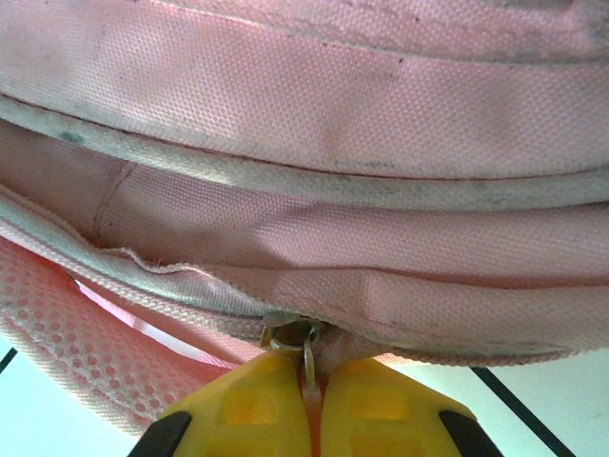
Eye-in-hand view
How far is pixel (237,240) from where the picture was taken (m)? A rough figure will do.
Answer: 0.09 meters.
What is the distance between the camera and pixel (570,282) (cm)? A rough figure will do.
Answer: 7 centimeters.
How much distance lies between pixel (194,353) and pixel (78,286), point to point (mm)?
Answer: 40 millimeters.
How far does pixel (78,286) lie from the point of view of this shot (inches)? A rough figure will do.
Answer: 4 inches.
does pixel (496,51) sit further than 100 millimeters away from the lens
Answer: No.
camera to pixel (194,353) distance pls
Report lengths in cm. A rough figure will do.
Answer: 11 centimeters.
